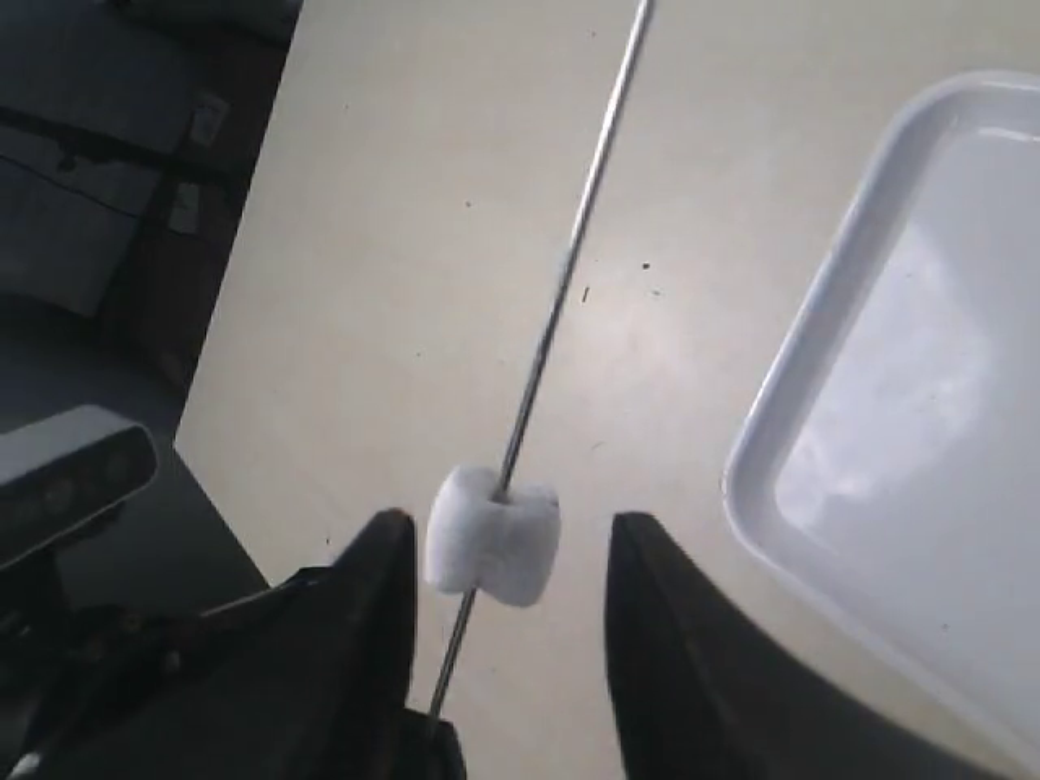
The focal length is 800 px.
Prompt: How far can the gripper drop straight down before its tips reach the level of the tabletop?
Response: 20.7 centimetres

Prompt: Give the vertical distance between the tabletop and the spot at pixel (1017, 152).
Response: 0.0 centimetres

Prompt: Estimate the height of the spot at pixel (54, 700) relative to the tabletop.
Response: 24.0 centimetres

